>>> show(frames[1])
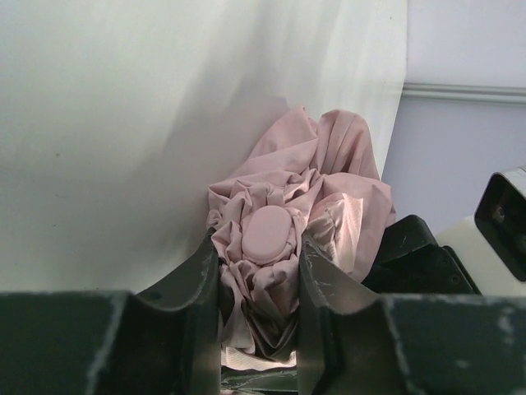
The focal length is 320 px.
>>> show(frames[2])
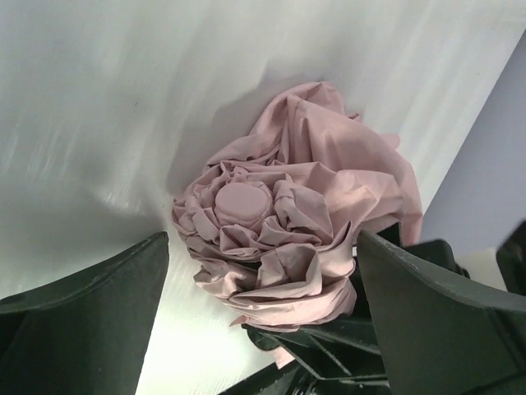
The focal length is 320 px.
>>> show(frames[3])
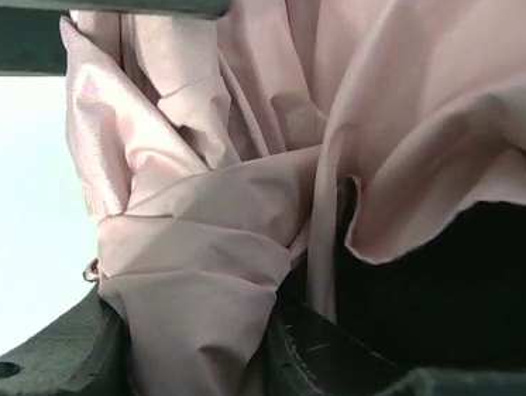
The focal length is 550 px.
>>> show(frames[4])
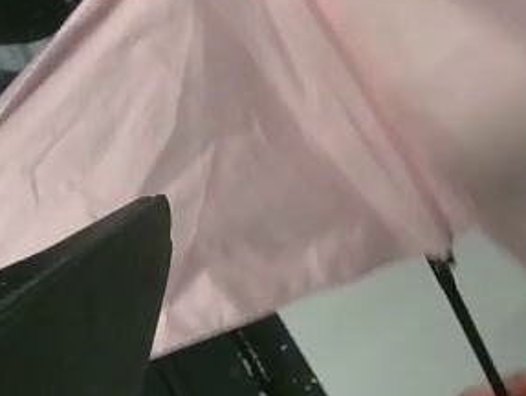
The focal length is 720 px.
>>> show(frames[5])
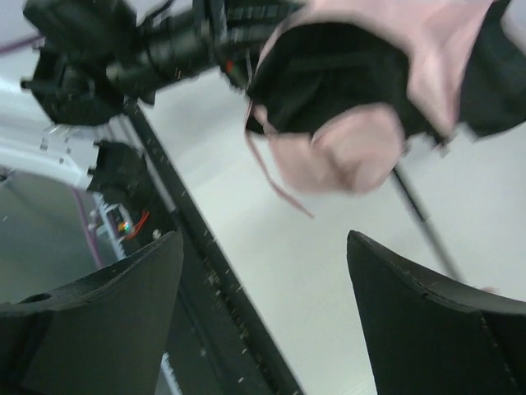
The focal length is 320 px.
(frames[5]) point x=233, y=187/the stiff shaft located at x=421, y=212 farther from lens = Point x=233, y=187.
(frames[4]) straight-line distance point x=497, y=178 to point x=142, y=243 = 12 cm.
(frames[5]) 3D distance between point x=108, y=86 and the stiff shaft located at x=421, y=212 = 48 cm.
